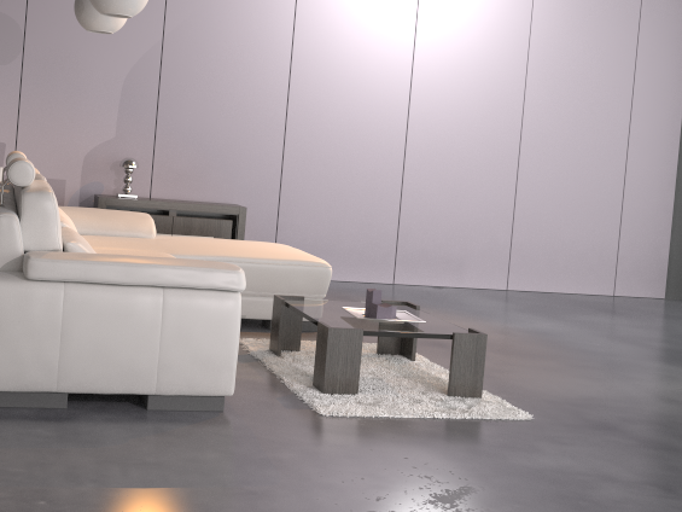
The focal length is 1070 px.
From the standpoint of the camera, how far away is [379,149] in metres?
8.46

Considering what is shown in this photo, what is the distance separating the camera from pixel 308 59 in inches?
323

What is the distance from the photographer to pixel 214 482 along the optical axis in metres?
3.12

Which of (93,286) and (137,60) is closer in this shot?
(93,286)

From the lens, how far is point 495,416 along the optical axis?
168 inches

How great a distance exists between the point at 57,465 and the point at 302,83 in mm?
5461

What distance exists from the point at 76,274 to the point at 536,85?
19.3 ft

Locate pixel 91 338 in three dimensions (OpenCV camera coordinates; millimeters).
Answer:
(-877, 290, 3742)

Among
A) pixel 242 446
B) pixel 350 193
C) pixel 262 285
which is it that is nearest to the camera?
pixel 242 446

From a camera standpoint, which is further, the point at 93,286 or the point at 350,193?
the point at 350,193

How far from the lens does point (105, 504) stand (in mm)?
2844

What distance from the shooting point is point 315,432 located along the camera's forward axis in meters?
3.79

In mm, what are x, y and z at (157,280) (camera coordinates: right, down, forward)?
(-653, 88, 3791)

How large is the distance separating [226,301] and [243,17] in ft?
15.1

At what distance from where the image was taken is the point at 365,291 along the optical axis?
26.2 feet

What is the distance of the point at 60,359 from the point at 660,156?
6.76m

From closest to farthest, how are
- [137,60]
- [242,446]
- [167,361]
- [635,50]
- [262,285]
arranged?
[242,446] → [167,361] → [262,285] → [137,60] → [635,50]

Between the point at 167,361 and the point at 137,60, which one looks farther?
the point at 137,60

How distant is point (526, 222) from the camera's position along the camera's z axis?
29.3 ft

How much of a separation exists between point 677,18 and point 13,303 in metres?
7.14

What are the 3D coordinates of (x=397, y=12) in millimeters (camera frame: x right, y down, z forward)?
(449, -1923, 8379)

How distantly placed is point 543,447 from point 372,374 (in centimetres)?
111

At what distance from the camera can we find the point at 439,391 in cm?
458
